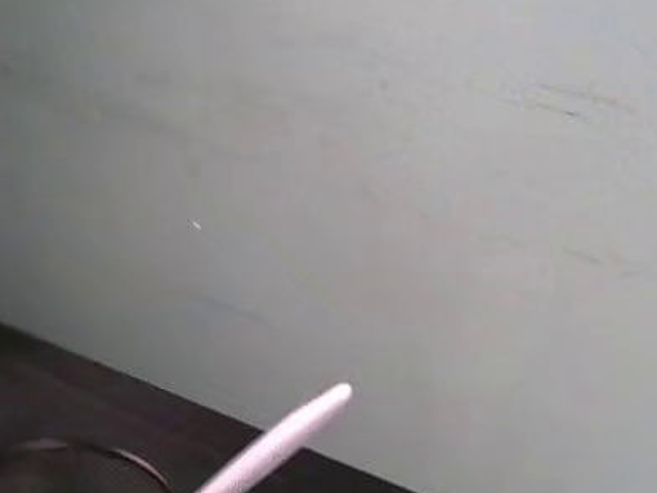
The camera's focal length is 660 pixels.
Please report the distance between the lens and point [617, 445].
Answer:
It's 74.9cm away.
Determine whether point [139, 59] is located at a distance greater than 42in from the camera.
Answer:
no
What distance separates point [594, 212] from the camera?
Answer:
Point [594, 212] sits about 70.4cm away.
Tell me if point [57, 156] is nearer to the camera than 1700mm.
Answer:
yes
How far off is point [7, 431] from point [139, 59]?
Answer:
51.0cm
